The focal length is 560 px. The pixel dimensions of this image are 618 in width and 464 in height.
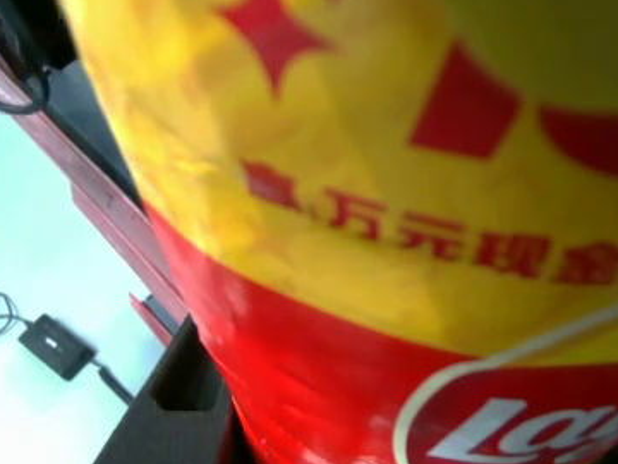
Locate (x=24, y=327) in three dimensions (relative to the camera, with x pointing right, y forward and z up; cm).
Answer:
(-76.1, 157.8, -25.9)

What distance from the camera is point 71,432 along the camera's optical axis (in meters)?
1.367

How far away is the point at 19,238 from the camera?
1.772 m

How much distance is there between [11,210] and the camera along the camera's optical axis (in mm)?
1852

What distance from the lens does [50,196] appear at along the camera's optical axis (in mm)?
1843

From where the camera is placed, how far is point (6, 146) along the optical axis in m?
2.041

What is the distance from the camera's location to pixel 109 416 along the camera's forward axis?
4.465ft

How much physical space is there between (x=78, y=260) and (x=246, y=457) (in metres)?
1.705

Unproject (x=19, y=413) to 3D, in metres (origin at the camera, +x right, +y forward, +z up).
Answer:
(-0.707, 1.429, -0.448)

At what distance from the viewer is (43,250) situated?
172.1cm

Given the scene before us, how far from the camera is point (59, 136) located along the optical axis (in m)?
0.511

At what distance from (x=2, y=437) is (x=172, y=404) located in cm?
157.2

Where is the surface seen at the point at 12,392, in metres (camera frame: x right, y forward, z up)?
(-0.742, 1.469, -0.407)

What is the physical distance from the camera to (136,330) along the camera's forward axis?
1482mm
